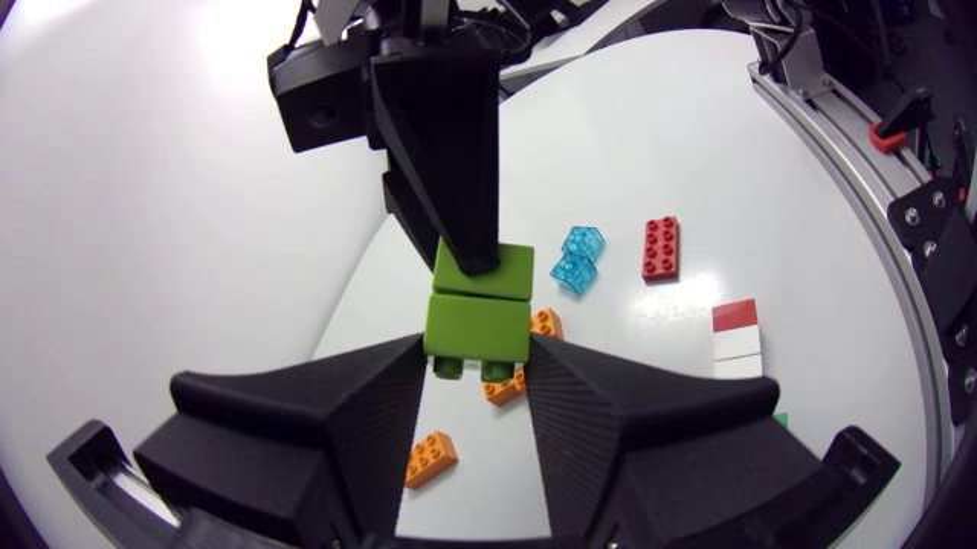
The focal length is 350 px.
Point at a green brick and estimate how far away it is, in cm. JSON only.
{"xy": [477, 328], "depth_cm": 10.3}
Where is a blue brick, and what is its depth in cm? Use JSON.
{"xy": [574, 272], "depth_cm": 31.6}
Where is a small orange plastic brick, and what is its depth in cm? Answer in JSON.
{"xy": [432, 452], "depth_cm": 27.5}
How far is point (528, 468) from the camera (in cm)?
22.9
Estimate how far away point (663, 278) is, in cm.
26.0
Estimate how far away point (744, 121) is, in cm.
28.6
